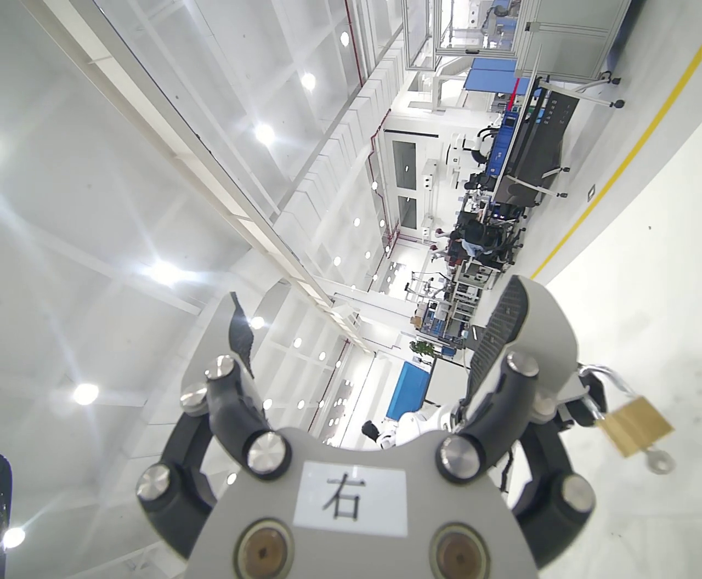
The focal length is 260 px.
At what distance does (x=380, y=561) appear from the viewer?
0.157 feet

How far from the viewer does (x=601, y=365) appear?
0.374 metres

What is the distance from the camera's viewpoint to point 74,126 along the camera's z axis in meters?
2.031

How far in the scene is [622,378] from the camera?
324 millimetres

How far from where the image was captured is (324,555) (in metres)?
0.049
